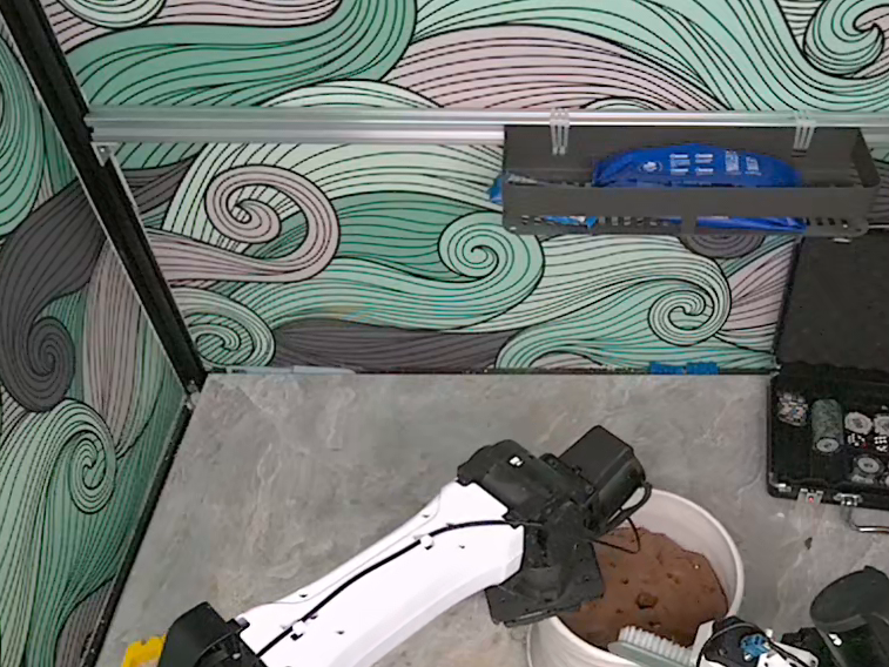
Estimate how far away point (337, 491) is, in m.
1.099
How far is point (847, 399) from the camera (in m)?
1.166
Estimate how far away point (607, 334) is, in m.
1.237
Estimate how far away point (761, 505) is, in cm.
109.2
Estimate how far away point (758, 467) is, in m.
1.127
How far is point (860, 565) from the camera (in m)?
1.034
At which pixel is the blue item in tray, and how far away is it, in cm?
(655, 166), 94.6 cm
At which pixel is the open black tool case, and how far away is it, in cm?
(883, 408), 119.1 cm
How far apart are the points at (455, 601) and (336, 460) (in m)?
0.632
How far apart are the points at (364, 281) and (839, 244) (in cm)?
62.6
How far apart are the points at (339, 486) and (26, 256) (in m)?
0.429
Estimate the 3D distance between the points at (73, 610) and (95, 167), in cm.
51.3
